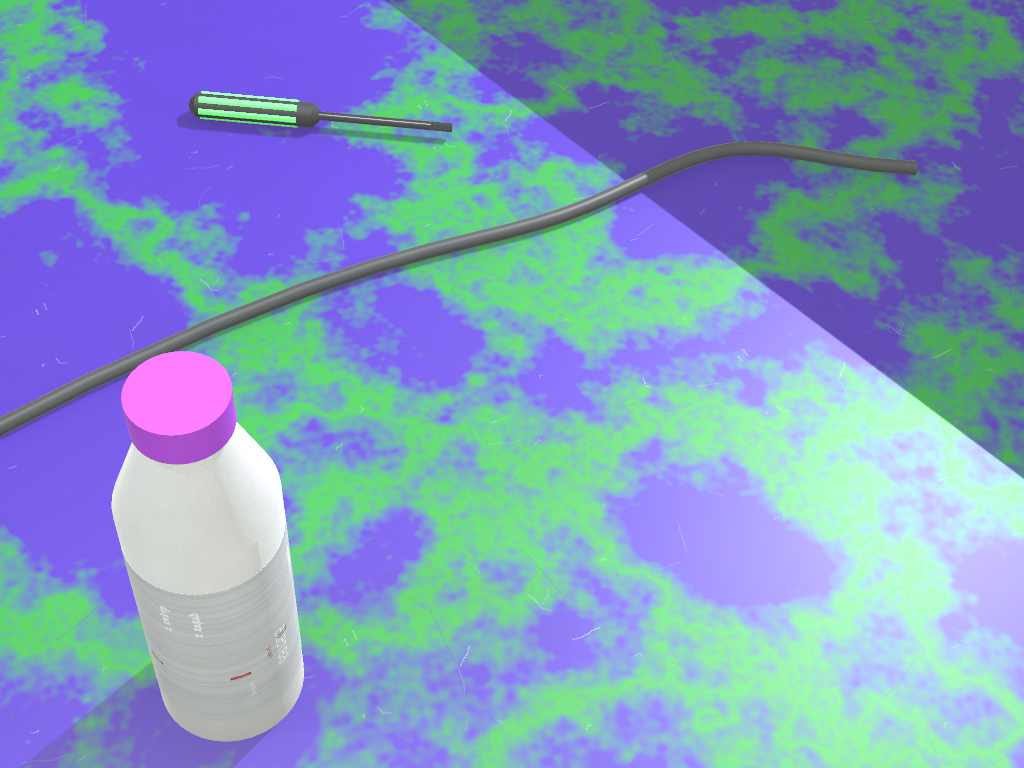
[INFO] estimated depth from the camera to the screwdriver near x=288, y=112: 72.2 cm
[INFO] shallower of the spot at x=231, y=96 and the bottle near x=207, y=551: the bottle near x=207, y=551
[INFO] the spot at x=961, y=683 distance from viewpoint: 55.3 cm
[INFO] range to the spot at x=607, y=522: 59.2 cm
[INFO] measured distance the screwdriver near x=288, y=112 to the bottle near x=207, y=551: 33.1 cm
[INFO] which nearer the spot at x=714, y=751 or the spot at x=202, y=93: the spot at x=714, y=751
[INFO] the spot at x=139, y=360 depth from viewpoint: 62.7 cm
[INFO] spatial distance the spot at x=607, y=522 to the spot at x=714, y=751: 10.1 cm
